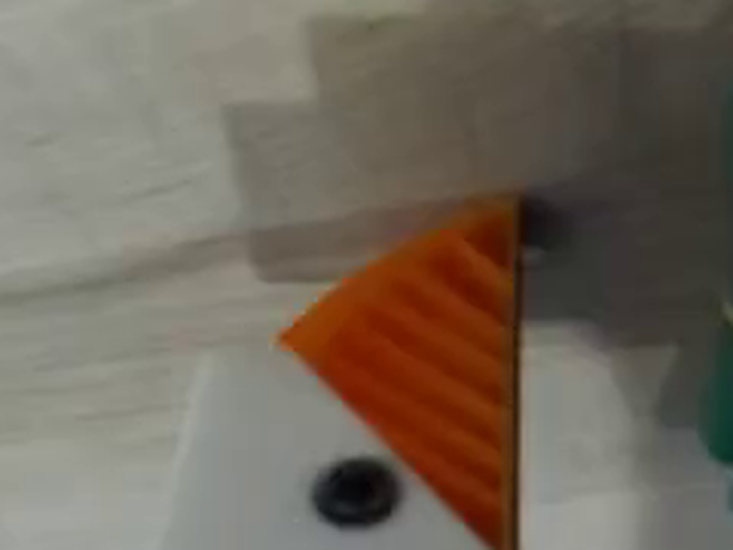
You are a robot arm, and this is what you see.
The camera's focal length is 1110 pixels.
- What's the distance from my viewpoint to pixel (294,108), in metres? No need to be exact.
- 0.17 m.
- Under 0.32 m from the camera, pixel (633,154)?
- Yes
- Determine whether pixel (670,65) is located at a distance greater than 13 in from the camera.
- No
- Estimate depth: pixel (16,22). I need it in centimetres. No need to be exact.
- It's roughly 17 cm from the lens.
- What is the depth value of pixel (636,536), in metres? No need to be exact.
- The camera is 0.23 m from pixel (636,536).
